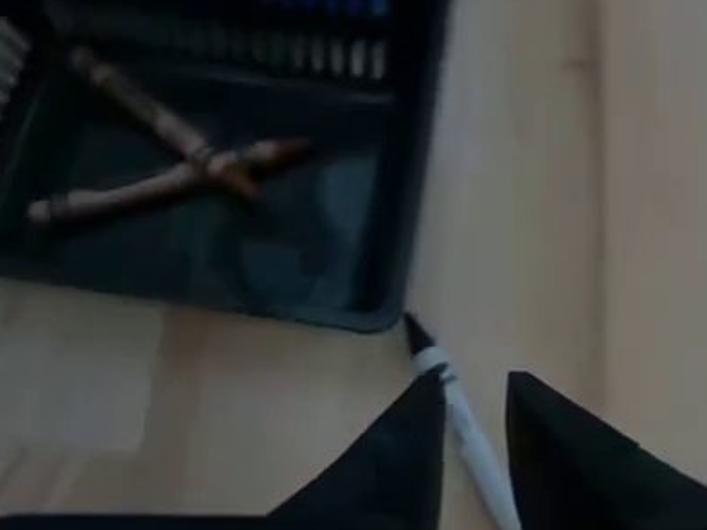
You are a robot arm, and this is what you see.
<question>gripper to the black basket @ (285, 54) move?? left right up down fwd back
Measure in inches. Positive means right and down and forward.</question>
<answer>(-2.2, -2.5, 4.6)</answer>
